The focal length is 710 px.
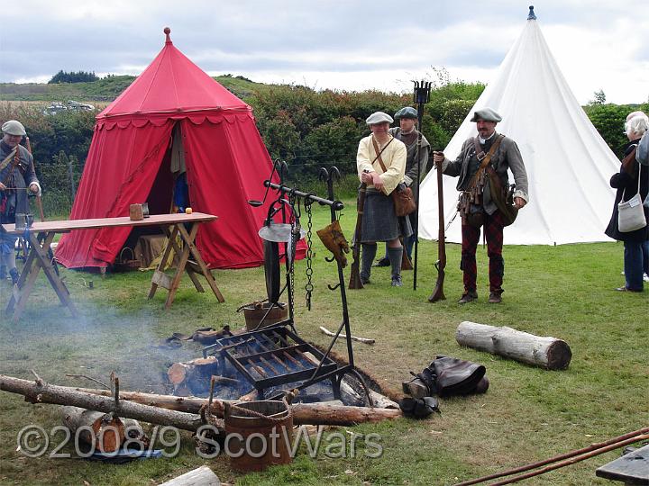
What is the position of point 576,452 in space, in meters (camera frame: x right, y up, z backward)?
(0.78, -0.65, -2.22)

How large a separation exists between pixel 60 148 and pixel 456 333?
37.8 ft

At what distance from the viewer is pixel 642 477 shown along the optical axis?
2.05 metres

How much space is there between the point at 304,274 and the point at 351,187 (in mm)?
8736

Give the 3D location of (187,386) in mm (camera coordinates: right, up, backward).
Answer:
(-821, -859, -4270)

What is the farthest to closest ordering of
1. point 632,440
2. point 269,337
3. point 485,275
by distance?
point 485,275, point 269,337, point 632,440

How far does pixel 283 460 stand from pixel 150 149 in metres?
5.61

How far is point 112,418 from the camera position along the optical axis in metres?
3.46

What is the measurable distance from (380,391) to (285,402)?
3.12 feet

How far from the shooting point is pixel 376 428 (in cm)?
367

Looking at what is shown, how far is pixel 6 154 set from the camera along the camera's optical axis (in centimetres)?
751

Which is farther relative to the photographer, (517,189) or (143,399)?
(517,189)

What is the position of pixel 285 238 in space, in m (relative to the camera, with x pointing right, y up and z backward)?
(-0.25, 0.03, -4.50)

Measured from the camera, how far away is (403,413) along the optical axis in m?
3.84

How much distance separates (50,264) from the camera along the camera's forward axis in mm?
6332

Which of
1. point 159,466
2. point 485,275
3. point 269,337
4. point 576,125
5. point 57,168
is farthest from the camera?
point 57,168

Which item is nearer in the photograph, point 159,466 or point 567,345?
point 159,466

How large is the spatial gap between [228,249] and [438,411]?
4.88 meters

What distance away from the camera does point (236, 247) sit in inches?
329

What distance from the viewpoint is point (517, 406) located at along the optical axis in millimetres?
3977

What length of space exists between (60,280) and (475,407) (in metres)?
3.97

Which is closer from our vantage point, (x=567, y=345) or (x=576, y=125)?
(x=567, y=345)

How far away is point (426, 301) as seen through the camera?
655cm
